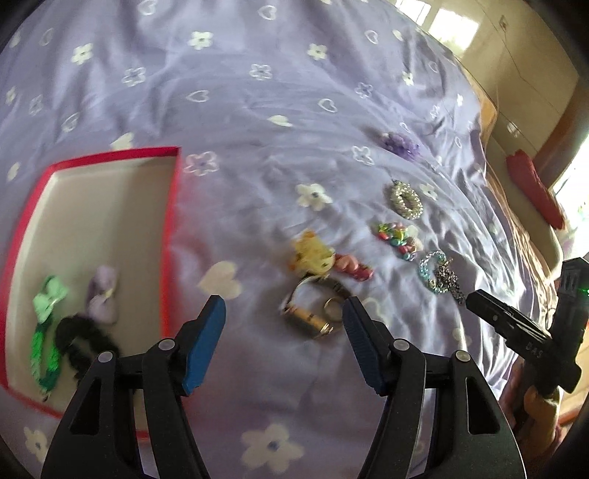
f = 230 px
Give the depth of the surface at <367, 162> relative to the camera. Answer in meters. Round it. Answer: 0.33 meters.
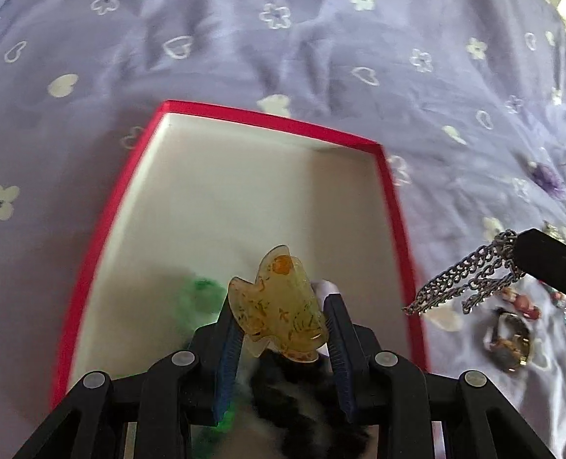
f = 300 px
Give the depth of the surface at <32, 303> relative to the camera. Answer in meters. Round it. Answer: 0.14 meters.
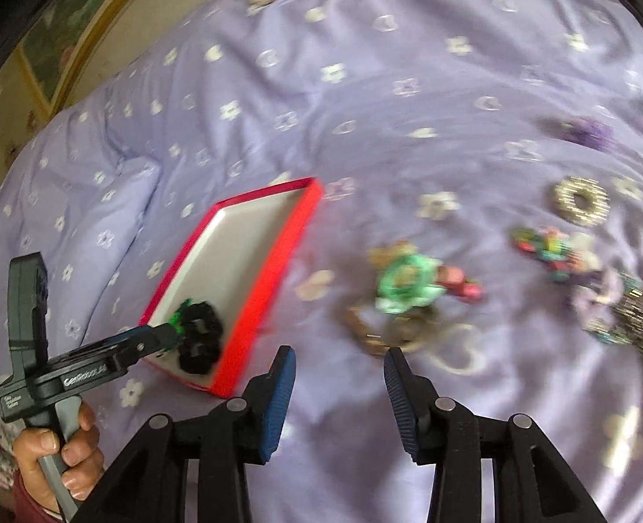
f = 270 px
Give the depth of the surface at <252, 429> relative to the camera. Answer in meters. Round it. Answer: 0.07 meters.
